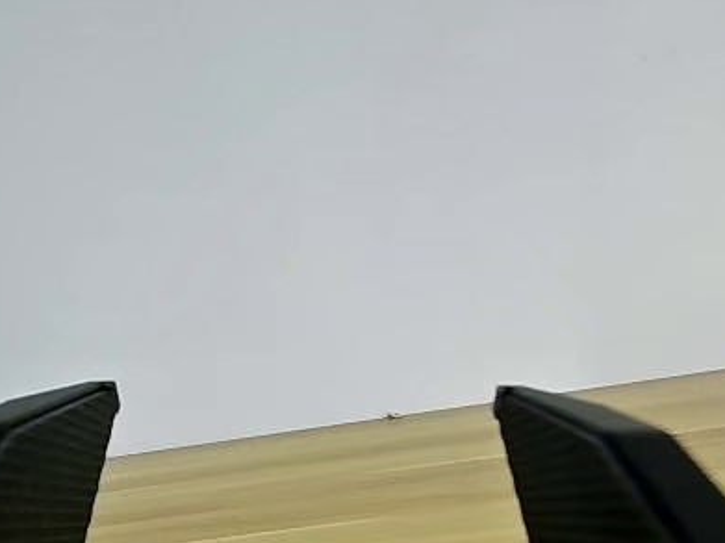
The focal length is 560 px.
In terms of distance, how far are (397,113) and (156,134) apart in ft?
0.946

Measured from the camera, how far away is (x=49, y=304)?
69.7 cm

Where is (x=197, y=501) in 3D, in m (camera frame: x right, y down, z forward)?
(-0.169, 0.237, 0.539)

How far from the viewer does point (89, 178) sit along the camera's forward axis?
67.6 centimetres

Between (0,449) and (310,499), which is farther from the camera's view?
(310,499)

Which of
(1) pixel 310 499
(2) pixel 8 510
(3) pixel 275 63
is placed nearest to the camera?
(2) pixel 8 510

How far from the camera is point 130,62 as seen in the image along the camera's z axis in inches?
25.91

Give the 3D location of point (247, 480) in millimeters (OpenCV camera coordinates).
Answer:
(-125, 230, 584)

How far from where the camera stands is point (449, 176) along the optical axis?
2.378 ft

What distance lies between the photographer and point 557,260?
74.7 centimetres

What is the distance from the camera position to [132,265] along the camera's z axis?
2.297 ft

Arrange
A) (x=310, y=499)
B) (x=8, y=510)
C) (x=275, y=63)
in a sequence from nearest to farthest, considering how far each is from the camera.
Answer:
(x=8, y=510) → (x=310, y=499) → (x=275, y=63)

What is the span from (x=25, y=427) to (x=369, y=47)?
675mm

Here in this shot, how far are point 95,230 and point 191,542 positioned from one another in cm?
42.4

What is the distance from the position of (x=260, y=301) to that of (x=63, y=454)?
2.141 feet

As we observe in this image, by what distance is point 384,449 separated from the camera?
0.653 m

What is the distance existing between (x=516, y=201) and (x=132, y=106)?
47.6 centimetres

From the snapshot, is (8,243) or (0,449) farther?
(8,243)

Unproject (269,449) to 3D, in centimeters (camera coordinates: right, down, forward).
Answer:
(-11.8, 23.0, 69.4)

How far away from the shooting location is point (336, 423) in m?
0.759

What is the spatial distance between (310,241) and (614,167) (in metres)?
0.369

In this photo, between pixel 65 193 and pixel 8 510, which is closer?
pixel 8 510

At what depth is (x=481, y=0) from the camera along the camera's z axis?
0.681 m
